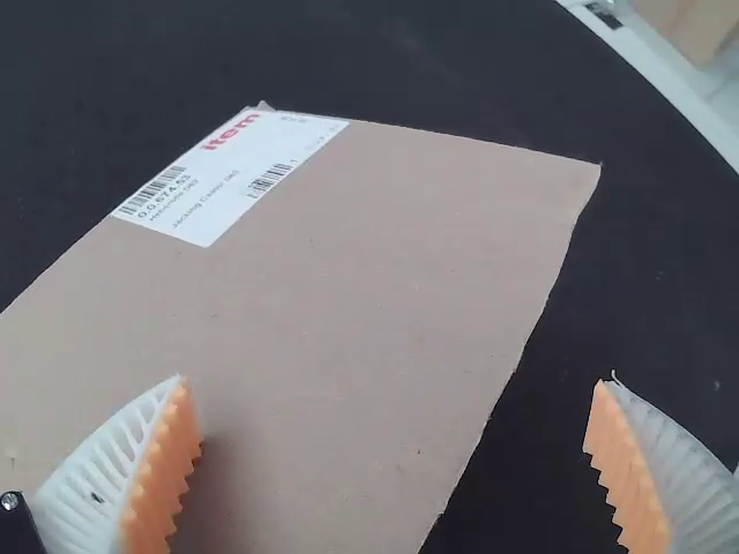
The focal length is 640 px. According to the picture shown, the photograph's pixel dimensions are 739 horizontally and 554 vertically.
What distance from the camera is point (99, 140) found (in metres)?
0.296

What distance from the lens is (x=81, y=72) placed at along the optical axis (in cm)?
31.6

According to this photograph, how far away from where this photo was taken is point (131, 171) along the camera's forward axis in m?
0.293

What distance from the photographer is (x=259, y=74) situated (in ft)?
1.199

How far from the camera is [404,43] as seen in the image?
1.441 feet

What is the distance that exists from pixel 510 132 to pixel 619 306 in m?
0.142

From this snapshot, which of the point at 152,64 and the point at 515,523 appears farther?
the point at 152,64

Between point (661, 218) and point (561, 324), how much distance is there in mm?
164

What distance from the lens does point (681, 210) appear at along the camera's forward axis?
463mm

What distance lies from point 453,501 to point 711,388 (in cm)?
21.0

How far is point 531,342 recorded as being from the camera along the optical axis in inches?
12.93

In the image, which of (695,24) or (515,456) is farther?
(695,24)

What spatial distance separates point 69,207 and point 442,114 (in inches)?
9.68

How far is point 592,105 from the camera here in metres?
0.494

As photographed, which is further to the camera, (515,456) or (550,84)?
(550,84)

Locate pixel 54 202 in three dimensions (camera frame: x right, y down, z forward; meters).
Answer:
(-0.168, -0.042, 0.266)

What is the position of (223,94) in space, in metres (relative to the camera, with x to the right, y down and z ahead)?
(-0.103, -0.114, 0.346)

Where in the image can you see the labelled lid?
(348, 290)
